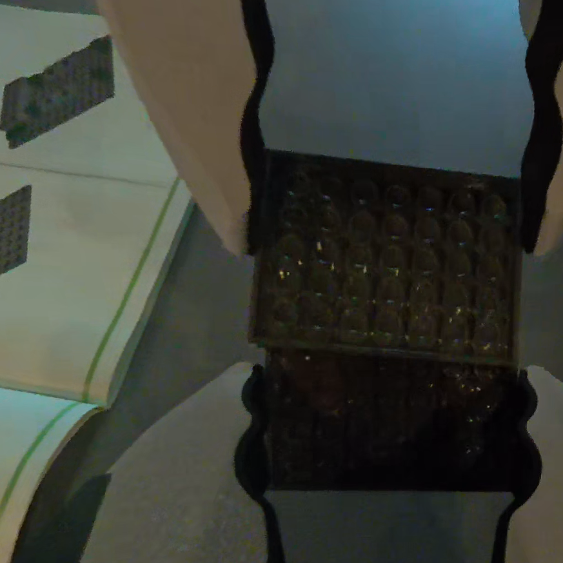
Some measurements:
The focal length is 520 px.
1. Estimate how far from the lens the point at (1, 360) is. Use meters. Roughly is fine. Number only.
0.22
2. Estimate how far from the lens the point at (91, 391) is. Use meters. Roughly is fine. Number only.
0.21
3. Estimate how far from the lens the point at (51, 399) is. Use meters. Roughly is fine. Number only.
0.21
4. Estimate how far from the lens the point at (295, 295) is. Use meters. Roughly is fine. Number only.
0.13
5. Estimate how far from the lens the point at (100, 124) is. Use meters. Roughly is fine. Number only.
0.29
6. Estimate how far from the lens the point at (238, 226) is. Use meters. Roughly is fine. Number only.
0.12
